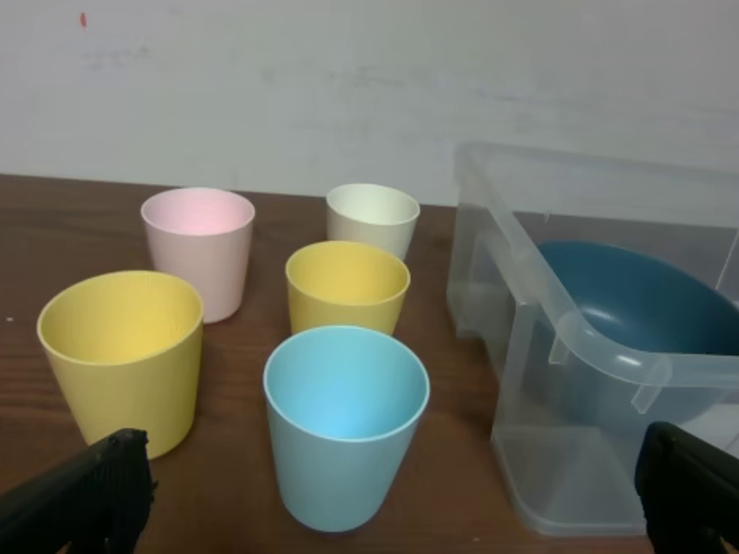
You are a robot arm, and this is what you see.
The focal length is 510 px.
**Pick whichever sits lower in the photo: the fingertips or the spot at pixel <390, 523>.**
the spot at pixel <390, 523>

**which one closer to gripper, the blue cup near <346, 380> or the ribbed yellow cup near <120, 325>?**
the blue cup

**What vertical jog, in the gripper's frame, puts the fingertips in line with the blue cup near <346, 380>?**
10.2 cm down

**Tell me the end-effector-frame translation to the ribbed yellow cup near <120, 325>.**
15.1 cm to the left, 8.4 cm down, 17.8 cm forward

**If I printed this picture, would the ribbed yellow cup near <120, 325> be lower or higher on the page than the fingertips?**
higher

